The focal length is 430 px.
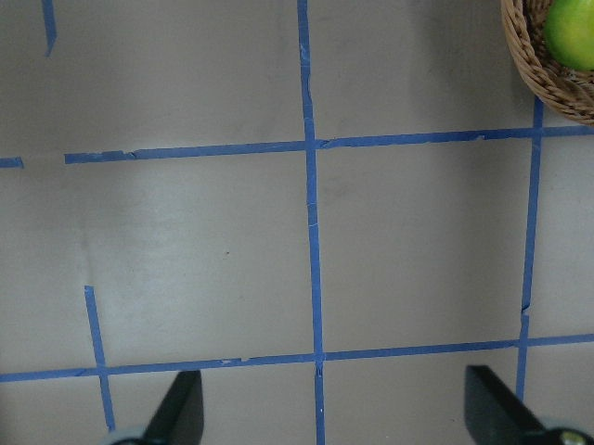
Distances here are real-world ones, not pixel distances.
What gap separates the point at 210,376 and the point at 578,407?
1.454ft

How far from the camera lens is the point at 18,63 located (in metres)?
0.414

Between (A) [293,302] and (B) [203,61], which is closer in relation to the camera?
(B) [203,61]

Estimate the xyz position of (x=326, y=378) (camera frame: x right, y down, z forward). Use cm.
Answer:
(3.1, 18.0, 49.7)

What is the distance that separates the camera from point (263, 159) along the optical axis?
0.441 metres

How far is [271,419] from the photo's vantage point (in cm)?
50.7

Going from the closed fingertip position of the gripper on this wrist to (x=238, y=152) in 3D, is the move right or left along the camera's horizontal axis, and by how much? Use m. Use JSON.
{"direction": "left", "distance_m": 0.073}

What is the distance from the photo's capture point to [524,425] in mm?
109

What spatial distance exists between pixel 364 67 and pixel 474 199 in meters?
0.181

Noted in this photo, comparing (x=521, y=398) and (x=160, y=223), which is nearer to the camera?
(x=160, y=223)

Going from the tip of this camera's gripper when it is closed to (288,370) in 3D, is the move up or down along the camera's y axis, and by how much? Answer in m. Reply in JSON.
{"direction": "down", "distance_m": 0.112}

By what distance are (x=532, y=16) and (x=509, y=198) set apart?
17.9cm

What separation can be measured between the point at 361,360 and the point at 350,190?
19.7cm

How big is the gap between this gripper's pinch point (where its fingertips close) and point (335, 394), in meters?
0.372

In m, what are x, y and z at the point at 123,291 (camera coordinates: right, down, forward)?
(-0.189, 0.075, 0.466)

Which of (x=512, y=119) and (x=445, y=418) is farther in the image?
(x=445, y=418)

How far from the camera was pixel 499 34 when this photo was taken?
1.387ft

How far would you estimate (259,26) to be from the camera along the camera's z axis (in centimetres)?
41.3

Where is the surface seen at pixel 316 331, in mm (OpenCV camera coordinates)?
(20, 122, 484)

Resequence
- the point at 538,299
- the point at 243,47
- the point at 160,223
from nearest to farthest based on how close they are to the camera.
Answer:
1. the point at 243,47
2. the point at 160,223
3. the point at 538,299

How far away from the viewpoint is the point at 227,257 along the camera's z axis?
0.462 m

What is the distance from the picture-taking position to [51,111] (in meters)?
0.424

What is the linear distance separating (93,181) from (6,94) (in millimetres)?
116

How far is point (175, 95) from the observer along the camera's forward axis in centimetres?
42.4

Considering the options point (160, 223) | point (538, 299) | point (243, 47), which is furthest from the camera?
point (538, 299)

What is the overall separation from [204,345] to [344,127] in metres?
0.283

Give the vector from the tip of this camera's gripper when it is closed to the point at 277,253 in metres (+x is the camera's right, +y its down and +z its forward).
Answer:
(-0.035, -0.024, 0.303)
